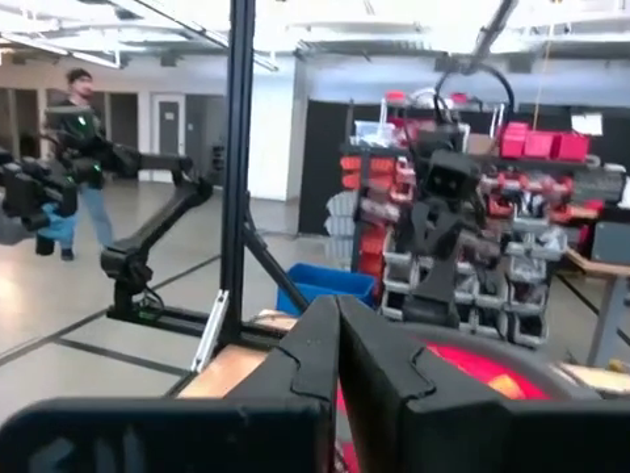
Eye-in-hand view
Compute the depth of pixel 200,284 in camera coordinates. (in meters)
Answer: 3.439
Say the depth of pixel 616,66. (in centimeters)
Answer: 437.7
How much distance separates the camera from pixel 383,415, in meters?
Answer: 0.067
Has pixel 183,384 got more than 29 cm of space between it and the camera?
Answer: yes
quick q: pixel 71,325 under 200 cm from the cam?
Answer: no
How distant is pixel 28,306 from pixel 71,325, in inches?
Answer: 18.6
